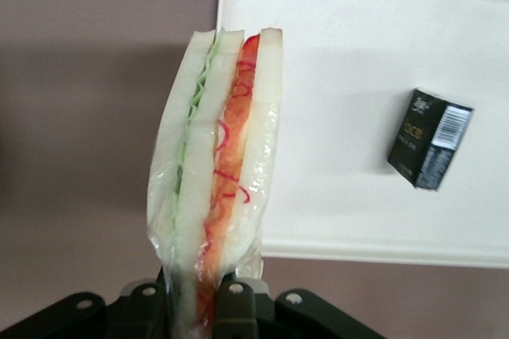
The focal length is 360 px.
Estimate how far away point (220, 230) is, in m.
0.122
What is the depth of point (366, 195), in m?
0.355
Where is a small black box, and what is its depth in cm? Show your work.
Location: (436, 122)
Edge pixels: (411, 183), (444, 100)
Span in the image = √((444 − 411)² + (183 − 100)²) = 89 px
Real span ≈ 7.1 cm
Depth = focal length × real span / span in the image = 360 × 7.1 / 89 = 28.7 cm
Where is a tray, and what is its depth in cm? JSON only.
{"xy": [373, 35], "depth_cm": 30.7}
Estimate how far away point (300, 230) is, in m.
0.363
